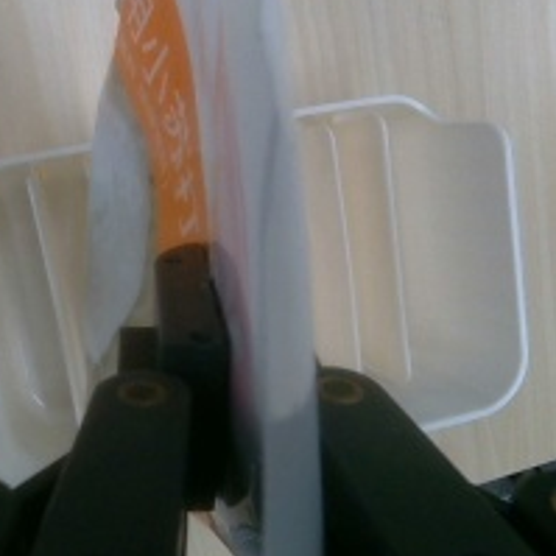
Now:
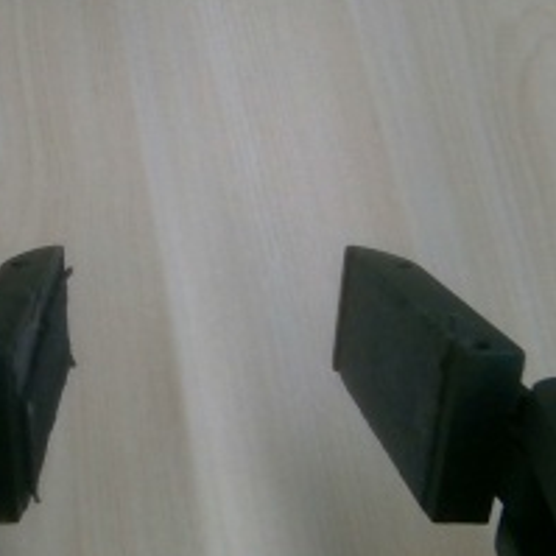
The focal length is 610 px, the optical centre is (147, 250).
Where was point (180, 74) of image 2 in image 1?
out of view
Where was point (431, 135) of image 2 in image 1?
out of view
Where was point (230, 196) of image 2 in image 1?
out of view
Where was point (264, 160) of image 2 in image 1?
out of view
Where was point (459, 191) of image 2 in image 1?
out of view
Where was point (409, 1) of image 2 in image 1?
out of view
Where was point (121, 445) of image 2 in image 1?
out of view
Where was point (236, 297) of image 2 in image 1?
out of view
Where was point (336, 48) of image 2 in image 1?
out of view
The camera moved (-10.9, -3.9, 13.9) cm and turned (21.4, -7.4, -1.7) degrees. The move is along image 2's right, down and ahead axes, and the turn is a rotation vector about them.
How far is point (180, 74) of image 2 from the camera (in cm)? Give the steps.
In image 1: out of view, so can't triangulate
Depth by eye ≈ 20.5 cm
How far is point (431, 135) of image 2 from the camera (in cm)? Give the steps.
In image 1: out of view, so can't triangulate
Depth by eye ≈ 20.4 cm
